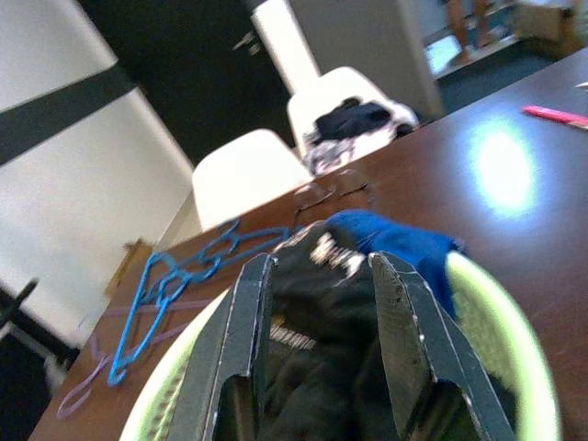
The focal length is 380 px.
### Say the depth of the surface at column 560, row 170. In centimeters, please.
42 cm.

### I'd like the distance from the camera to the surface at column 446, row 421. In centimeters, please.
7 cm.

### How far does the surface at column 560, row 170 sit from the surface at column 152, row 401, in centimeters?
48 cm.

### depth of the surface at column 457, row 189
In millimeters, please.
487 mm.

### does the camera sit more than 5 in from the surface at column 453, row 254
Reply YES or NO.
YES.

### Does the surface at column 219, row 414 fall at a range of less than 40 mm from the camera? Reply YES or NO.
NO.

